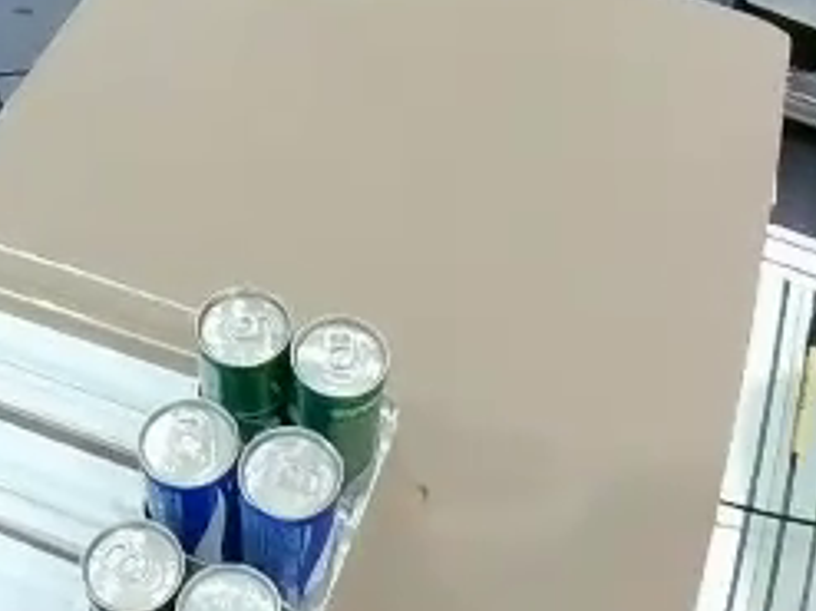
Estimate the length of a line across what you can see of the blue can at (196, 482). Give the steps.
Physical size ≈ 4.2 cm
Endpoints: (147, 482), (232, 482)
Size in pixels = 232 − 147 = 85 px
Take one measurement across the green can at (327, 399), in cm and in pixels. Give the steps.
Physical size ≈ 4.5 cm
Endpoints: (295, 399), (381, 399)
Size in pixels = 381 − 295 = 86 px
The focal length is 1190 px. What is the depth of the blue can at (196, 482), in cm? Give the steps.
Distance from the camera = focal length × physical size ÷ size in pixels = 1190 × 4.2 ÷ 85 = 58.8 cm
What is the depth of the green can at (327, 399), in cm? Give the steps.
Distance from the camera = focal length × physical size ÷ size in pixels = 1190 × 4.5 ÷ 86 = 62.3 cm
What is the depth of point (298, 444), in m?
0.593
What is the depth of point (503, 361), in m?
0.785
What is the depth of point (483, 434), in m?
0.758
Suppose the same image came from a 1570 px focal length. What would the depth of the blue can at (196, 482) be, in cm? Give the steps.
Distance from the camera = focal length × physical size ÷ size in pixels = 1570 × 4.2 ÷ 85 = 77.6 cm
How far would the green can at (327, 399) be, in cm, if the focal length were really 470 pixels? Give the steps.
Distance from the camera = focal length × physical size ÷ size in pixels = 470 × 4.5 ÷ 86 = 24.6 cm
